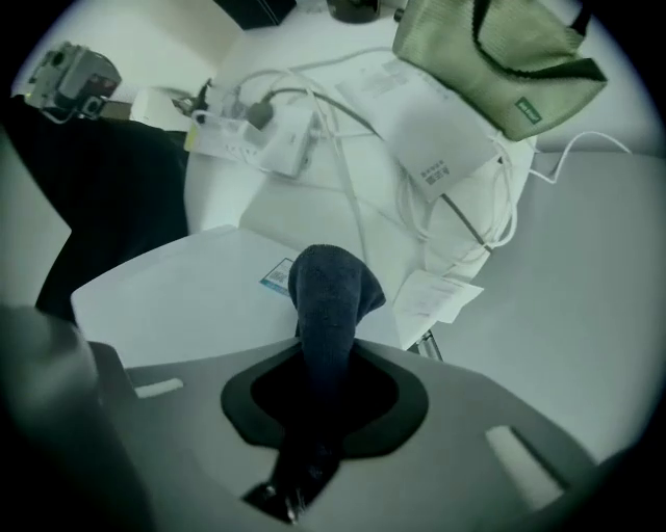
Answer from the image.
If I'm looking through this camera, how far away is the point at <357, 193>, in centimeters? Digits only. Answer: 21.2
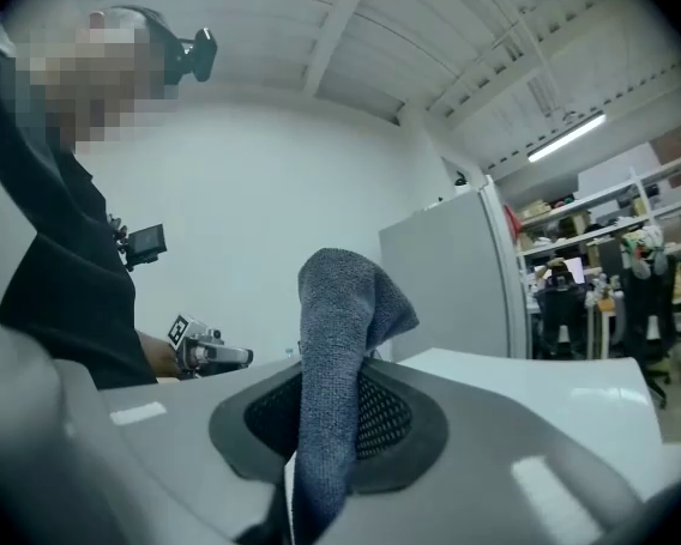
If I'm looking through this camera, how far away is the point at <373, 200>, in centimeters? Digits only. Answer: 110.9
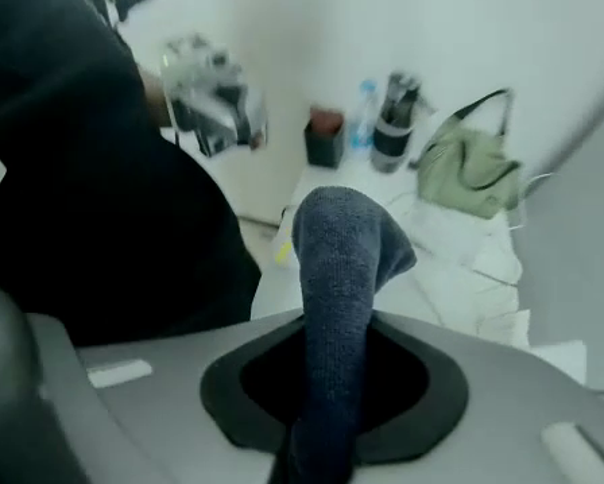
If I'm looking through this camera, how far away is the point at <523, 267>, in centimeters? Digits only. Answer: 30.9
